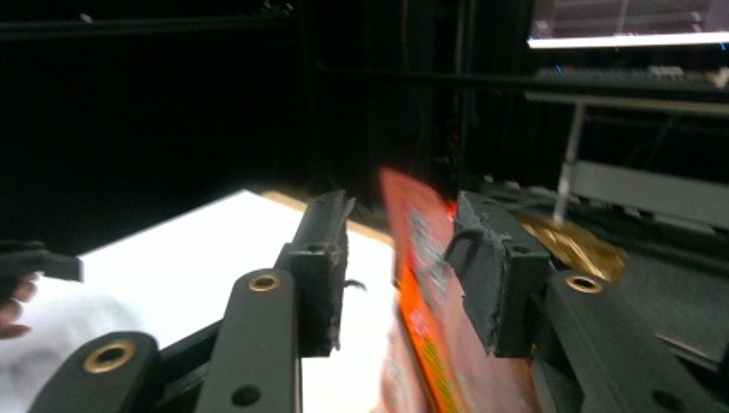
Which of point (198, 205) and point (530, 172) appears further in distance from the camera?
point (530, 172)

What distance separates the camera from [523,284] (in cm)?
7.5

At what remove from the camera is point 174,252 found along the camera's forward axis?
61.4 cm

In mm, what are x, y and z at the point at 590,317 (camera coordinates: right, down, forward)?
(37, 18, 60)

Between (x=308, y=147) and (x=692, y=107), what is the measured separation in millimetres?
1355

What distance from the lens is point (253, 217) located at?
0.72 metres

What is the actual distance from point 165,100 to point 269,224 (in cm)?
86.0

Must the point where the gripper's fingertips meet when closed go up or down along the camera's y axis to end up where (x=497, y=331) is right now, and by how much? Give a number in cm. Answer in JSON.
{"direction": "down", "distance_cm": 1.8}

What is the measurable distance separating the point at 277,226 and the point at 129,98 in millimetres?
856

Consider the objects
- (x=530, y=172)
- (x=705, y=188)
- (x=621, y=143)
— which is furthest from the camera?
(x=530, y=172)

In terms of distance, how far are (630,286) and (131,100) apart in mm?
1932

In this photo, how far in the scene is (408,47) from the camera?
1.46 m

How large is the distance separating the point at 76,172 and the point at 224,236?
78.5 cm

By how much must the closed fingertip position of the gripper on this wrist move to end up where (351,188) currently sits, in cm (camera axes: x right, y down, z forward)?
(-6.5, -10.0, 172.7)

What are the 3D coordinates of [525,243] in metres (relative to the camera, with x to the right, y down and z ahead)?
(0.034, 0.008, 0.078)

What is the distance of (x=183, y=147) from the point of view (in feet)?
4.43

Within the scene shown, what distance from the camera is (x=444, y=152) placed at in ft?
6.41

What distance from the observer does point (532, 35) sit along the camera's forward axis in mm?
1479

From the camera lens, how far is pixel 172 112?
129.4 cm

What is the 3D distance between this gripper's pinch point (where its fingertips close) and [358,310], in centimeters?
38.3

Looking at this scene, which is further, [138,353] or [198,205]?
[198,205]

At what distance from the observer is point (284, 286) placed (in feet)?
0.22

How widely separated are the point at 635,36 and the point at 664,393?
5.494 ft

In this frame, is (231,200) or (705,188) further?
(705,188)

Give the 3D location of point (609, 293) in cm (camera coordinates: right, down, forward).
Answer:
(4.4, 1.5, 6.6)

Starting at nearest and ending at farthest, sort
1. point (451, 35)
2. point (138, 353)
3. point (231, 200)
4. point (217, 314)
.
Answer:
point (138, 353) < point (217, 314) < point (231, 200) < point (451, 35)

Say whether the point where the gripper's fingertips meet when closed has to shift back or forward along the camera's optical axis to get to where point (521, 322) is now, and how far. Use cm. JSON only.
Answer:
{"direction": "back", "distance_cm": 3.5}
